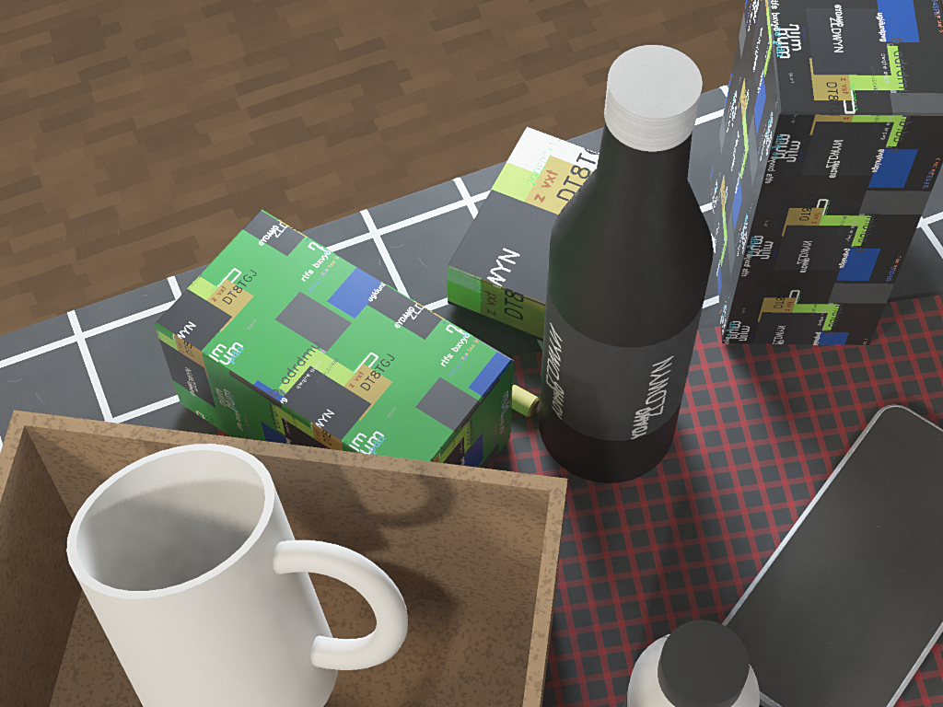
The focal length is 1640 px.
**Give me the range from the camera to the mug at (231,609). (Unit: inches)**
roughly 20 in

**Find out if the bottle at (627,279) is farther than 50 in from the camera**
no

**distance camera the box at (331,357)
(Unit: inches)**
roughly 26 in

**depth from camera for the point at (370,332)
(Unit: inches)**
roughly 26 in

